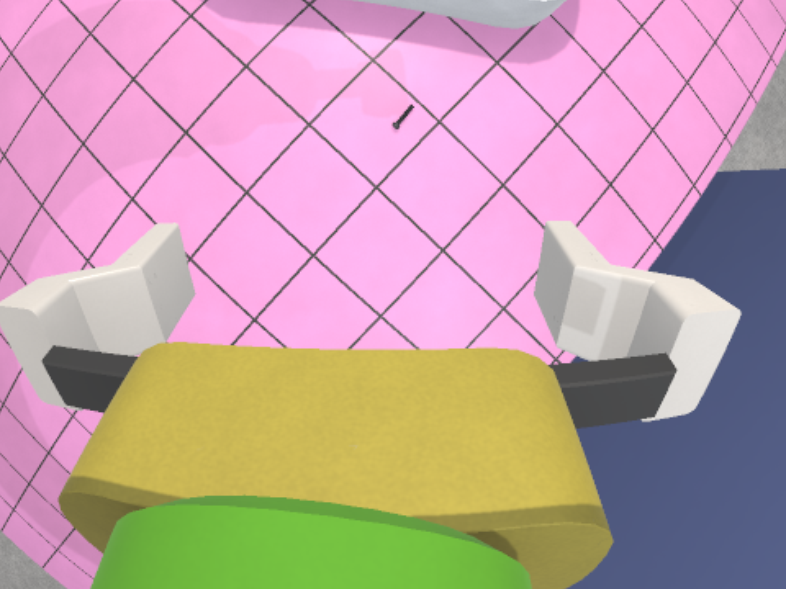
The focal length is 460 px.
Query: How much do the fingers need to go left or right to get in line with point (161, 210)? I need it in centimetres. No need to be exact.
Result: Roughly 14 centimetres to the left for point (161, 210).
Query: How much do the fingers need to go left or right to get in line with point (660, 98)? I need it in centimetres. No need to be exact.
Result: Roughly 20 centimetres to the right for point (660, 98).
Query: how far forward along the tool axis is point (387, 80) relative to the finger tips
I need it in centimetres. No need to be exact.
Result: Estimated 18 centimetres.
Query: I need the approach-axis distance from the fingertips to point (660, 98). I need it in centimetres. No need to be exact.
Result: I'd say 19 centimetres.
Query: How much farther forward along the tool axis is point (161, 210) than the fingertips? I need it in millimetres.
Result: It's 137 millimetres.
